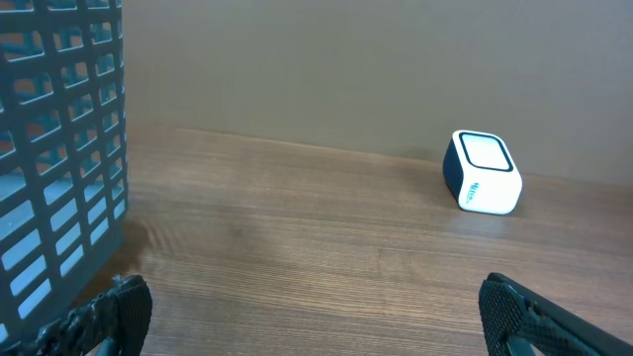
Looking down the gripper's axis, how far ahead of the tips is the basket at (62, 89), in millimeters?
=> 139 millimeters.
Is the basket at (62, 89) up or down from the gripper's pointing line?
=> Up.
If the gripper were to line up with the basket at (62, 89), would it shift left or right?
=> Left.
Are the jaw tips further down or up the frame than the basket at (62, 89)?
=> Down.
